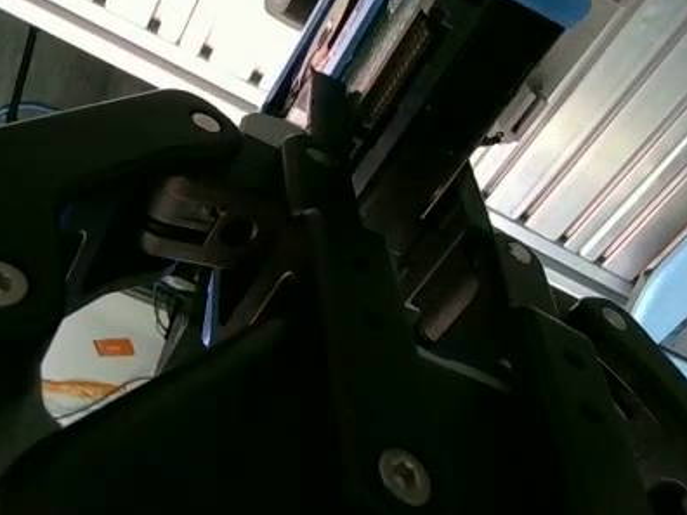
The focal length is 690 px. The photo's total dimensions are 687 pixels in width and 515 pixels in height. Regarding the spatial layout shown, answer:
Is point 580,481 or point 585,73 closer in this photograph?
point 580,481

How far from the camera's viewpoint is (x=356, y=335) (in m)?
0.082

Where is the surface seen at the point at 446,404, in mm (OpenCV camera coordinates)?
(13, 18, 88)

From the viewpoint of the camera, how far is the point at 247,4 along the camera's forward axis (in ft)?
1.491

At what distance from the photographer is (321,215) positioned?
10.0 cm

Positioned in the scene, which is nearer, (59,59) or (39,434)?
(39,434)

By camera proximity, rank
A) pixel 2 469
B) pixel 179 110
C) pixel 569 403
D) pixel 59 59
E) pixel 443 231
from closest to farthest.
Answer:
pixel 2 469, pixel 569 403, pixel 179 110, pixel 443 231, pixel 59 59

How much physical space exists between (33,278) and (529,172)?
19.27 inches

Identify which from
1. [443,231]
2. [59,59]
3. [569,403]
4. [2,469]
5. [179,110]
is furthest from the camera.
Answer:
[59,59]

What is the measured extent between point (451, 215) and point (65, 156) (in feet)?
0.249

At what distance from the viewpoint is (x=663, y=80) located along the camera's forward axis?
479 millimetres

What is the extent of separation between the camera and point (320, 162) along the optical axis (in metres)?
0.115

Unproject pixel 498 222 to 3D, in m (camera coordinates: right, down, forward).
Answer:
(0.124, -0.028, 0.551)

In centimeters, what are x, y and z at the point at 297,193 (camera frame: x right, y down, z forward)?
(-0.7, -1.0, 10.6)

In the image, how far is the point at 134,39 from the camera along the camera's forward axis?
0.471m

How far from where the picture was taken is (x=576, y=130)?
1.650ft

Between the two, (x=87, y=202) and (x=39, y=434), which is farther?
(x=87, y=202)

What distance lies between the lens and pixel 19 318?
69mm

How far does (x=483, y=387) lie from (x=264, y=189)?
4.7 cm

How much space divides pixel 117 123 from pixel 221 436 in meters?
0.052

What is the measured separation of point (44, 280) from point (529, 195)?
499mm

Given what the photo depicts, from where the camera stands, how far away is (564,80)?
47.9 centimetres
